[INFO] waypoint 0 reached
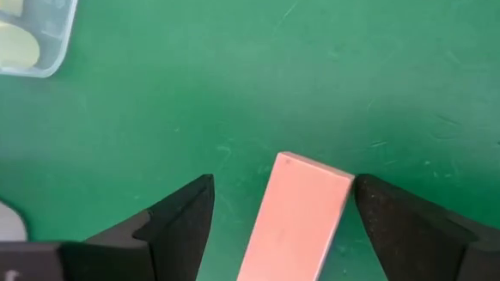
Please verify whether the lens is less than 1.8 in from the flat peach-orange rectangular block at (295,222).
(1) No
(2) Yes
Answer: 1
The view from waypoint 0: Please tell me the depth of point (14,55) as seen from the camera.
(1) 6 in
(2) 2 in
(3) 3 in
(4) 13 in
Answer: 1
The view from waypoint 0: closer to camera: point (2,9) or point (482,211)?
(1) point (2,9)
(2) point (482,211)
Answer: 2
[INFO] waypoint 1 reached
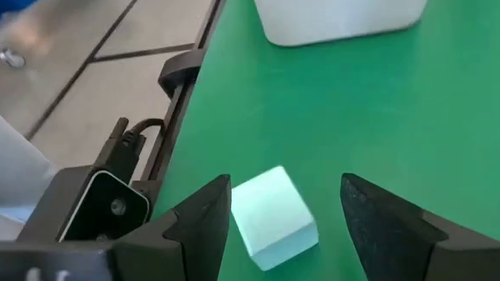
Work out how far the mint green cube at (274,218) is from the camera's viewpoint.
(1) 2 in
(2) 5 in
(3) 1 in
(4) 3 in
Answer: 2
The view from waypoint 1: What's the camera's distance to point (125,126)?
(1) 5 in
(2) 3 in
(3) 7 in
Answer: 3
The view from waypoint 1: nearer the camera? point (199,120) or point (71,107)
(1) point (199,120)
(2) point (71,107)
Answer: 1
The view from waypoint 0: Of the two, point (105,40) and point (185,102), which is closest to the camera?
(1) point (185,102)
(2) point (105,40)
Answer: 1
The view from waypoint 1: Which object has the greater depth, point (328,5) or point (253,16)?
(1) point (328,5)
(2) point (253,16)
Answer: 2
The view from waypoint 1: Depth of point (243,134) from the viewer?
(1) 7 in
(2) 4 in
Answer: 1
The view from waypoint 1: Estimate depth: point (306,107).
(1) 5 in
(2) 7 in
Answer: 2
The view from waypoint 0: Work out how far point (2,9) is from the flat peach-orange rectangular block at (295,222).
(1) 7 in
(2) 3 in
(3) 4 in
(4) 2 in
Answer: 1
